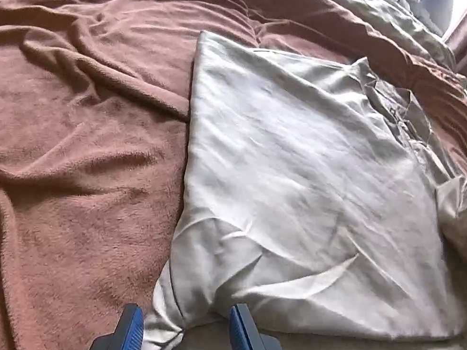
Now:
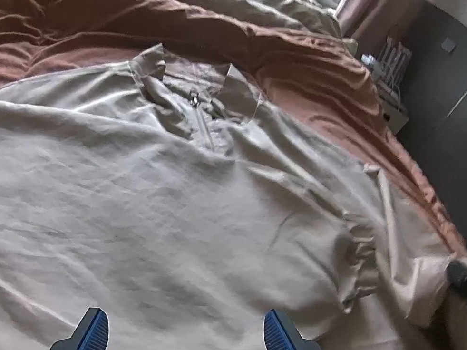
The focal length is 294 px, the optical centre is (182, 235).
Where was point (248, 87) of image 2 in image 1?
[423, 115]
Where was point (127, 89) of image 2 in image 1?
[358, 93]
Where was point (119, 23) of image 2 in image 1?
[316, 21]
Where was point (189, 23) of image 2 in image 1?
[368, 39]
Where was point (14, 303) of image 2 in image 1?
[373, 268]
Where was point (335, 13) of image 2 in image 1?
[439, 40]
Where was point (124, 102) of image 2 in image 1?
[364, 106]
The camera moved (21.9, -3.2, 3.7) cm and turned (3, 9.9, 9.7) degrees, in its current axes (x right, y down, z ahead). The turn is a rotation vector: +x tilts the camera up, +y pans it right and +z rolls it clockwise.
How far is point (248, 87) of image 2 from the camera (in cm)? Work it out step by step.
Match in image 1: (423, 115)
Lens distortion: too large to triangulate
Estimated depth ~ 39.0 cm
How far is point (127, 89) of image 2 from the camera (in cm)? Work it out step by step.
Match in image 1: (358, 93)
Lens distortion: too large to triangulate
Estimated depth ~ 32.3 cm
